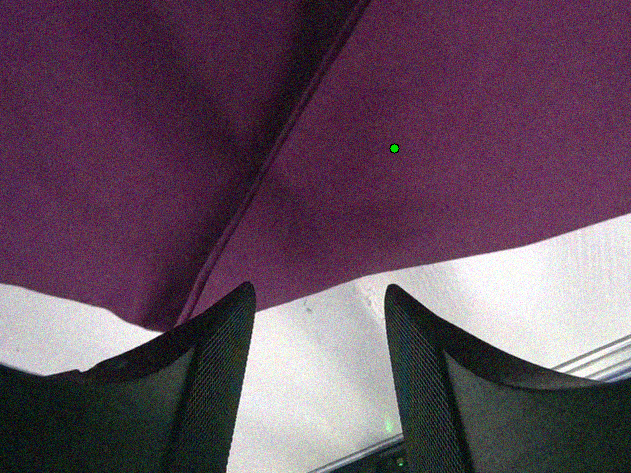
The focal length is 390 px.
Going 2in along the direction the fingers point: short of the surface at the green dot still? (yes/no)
Yes.

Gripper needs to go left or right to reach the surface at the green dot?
Right.

